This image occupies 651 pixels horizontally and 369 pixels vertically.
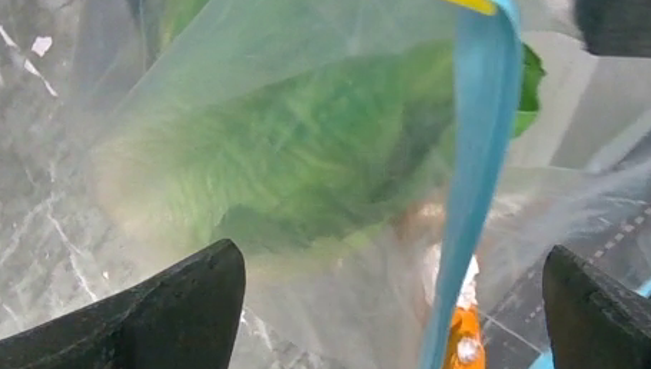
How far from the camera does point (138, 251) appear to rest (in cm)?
29.2

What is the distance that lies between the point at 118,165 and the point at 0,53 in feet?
0.207

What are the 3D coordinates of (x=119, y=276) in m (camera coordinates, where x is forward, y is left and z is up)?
(0.289, 0.089, -0.041)

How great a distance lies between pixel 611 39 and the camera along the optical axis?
0.086 meters

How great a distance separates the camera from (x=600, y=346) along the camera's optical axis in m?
0.097

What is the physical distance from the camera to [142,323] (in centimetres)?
10.0

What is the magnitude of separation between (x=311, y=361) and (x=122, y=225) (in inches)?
4.54

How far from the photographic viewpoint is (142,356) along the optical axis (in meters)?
0.100

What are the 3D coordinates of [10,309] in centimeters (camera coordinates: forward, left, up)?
(27.2, 12.7, -5.1)

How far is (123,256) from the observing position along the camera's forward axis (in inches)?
11.41

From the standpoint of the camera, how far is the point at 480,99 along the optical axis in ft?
0.334

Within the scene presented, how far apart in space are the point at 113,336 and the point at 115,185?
0.207 m

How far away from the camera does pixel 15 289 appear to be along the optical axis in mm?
273

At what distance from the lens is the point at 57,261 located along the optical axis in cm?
27.9

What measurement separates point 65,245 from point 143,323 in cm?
19.8

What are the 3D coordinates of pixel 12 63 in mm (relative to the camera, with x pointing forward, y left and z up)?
(274, 128, 50)

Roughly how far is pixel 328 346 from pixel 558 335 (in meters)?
0.210
